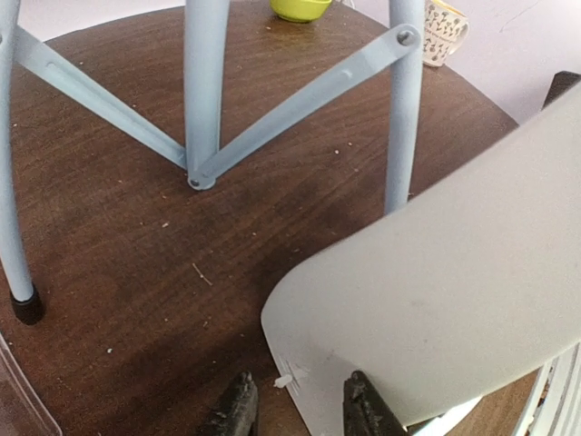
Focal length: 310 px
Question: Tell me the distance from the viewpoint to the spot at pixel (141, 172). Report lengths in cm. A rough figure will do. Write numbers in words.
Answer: Twenty-one centimetres.

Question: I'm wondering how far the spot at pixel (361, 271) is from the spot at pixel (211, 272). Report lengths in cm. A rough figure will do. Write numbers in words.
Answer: Twelve centimetres.

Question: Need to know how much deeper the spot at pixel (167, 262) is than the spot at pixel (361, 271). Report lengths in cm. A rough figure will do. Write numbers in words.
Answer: Ten centimetres.

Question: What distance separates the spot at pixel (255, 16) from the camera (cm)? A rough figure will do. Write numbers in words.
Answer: Forty-three centimetres.

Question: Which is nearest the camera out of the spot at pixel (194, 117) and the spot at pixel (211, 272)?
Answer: The spot at pixel (194, 117).

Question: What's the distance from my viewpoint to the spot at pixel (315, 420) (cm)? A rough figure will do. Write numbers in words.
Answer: Thirteen centimetres.

